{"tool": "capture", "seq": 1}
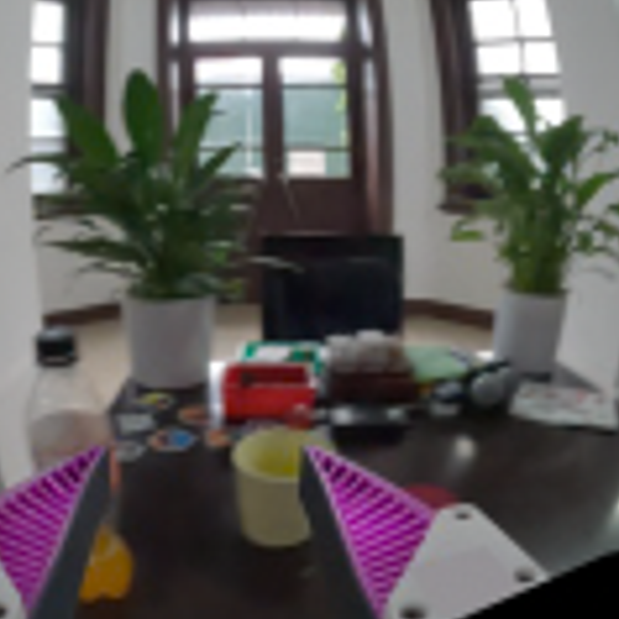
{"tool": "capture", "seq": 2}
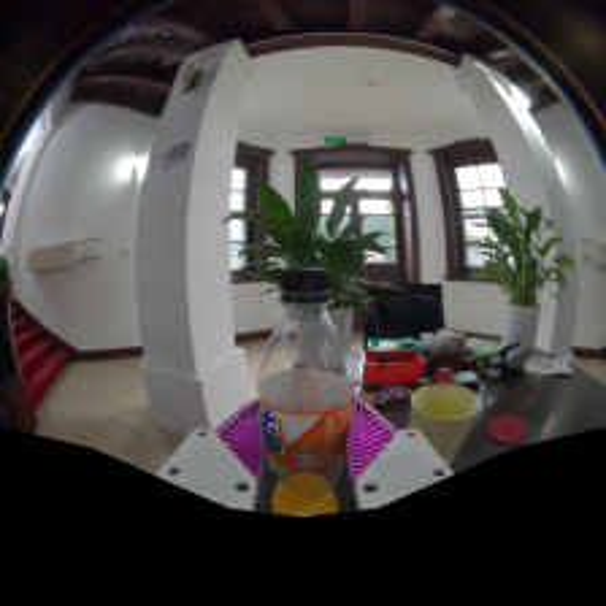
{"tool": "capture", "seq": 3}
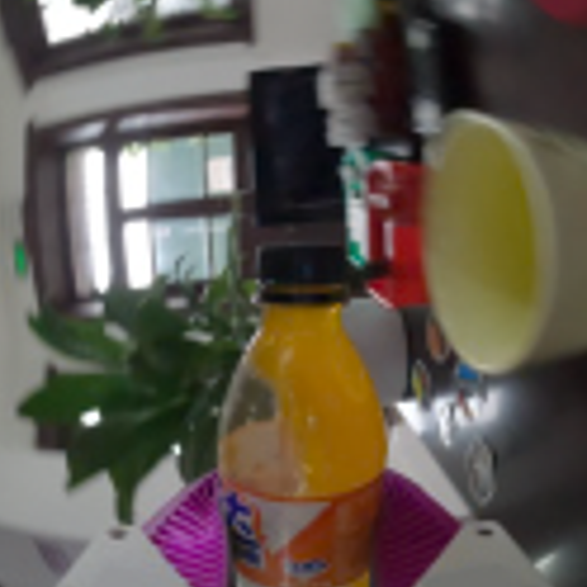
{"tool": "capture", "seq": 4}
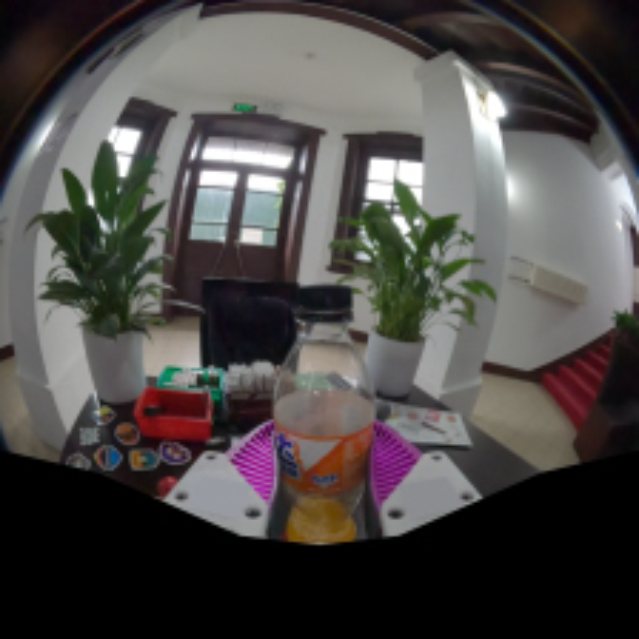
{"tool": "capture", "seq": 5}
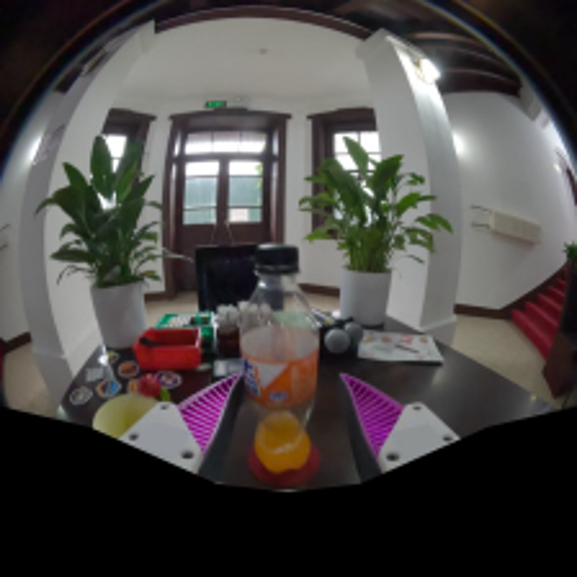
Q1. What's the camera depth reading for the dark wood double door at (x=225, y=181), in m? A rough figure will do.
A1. 3.3

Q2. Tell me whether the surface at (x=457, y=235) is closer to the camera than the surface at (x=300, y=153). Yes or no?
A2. yes

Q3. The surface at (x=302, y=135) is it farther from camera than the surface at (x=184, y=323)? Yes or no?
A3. yes

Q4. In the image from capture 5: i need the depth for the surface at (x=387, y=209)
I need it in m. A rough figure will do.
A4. 0.7

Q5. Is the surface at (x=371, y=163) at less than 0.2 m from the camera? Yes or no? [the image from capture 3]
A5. no

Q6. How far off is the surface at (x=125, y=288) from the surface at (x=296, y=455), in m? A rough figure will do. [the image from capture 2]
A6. 3.3

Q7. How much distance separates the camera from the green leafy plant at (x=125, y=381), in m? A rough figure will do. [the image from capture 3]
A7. 0.5

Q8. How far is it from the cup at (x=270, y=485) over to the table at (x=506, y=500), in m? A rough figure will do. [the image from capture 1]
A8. 0.3

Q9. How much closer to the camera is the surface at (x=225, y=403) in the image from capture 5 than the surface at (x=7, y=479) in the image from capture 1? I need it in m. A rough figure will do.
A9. 1.1

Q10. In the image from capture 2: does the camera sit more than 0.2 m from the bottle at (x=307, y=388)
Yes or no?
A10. no

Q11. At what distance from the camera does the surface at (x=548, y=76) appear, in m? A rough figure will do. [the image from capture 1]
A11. 2.8

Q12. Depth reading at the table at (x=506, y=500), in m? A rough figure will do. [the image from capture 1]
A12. 0.5

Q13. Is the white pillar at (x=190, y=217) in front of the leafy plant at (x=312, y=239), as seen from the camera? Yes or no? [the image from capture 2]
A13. no

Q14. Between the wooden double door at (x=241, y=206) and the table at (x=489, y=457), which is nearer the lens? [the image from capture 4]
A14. table

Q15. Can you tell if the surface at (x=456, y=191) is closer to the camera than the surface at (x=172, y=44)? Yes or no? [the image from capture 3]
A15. yes

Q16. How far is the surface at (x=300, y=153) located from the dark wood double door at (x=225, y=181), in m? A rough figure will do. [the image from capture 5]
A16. 1.3

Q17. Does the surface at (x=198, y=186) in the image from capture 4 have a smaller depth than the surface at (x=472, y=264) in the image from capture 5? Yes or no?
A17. no

